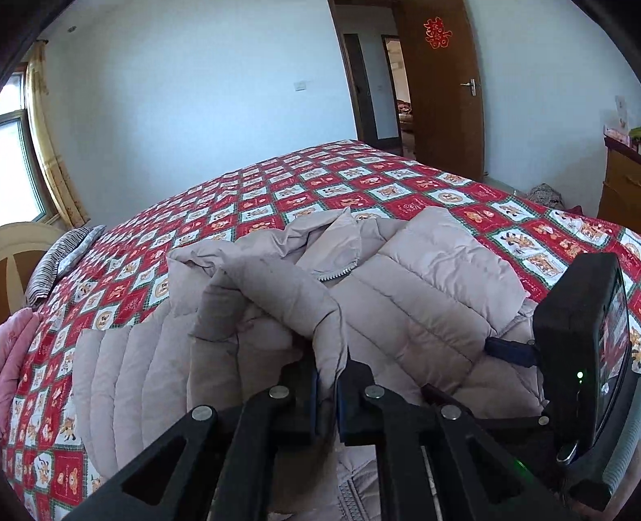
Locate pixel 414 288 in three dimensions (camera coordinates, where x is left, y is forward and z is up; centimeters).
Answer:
(-9.1, 23.1, -2.7)

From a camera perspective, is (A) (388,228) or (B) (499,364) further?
(A) (388,228)

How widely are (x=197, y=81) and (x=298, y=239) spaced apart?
208.1cm

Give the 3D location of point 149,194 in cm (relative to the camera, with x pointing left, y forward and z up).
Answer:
(150.0, 177.6, 60.6)

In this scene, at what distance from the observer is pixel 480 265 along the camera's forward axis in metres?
0.222

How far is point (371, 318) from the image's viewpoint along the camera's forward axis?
0.218 metres

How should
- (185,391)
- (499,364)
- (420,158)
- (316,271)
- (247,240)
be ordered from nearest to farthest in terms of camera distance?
(499,364) < (185,391) < (316,271) < (247,240) < (420,158)

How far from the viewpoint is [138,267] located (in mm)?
516

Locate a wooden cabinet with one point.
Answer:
(624, 189)

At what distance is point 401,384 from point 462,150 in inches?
94.49

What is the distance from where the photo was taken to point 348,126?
207.0 centimetres

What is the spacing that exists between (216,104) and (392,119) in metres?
3.099

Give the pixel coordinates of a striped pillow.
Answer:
(49, 264)

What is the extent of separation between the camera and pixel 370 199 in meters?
0.510

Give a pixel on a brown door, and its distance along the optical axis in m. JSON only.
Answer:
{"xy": [445, 87], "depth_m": 1.669}

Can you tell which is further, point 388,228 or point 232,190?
point 232,190

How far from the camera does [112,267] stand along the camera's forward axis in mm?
569

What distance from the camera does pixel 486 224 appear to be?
353 mm

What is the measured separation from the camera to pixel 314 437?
62 millimetres

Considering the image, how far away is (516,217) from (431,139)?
237.2 centimetres

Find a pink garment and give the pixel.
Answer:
[11,355]
